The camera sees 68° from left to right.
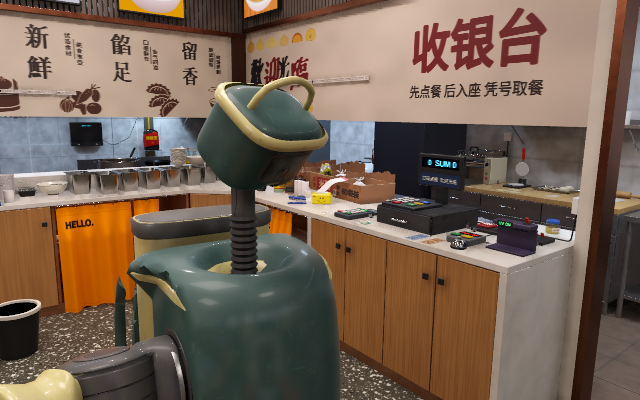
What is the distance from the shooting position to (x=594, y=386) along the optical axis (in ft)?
8.434

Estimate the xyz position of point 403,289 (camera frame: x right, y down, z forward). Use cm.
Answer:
(42.7, 45.7, 243.2)

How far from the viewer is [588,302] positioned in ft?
7.426

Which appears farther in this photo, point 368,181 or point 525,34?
point 368,181

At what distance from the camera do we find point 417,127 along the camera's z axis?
15.074ft

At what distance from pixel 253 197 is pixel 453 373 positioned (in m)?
1.841

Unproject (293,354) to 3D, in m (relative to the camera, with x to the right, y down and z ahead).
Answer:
(-0.038, 0.223, 0.686)

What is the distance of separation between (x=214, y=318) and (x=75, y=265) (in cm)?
313.3

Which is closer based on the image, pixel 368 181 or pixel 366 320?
pixel 366 320

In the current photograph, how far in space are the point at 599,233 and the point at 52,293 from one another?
339.5 centimetres

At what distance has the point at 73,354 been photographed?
2.835 metres

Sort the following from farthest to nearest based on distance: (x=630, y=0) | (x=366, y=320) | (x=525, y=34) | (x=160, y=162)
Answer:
(x=160, y=162), (x=366, y=320), (x=525, y=34), (x=630, y=0)

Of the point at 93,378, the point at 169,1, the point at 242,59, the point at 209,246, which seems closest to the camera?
the point at 93,378

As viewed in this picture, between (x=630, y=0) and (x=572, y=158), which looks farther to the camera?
(x=572, y=158)

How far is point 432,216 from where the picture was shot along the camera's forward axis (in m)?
2.437

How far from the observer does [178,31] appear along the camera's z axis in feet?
13.635

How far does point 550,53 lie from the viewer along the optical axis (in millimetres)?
2299

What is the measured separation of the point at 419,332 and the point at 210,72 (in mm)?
3116

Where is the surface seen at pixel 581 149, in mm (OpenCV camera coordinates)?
(2244, -433, 4085)

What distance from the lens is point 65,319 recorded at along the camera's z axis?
3.311m

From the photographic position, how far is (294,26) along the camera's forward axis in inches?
153.52

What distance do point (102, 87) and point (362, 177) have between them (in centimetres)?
222.3

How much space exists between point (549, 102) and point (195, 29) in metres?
3.082
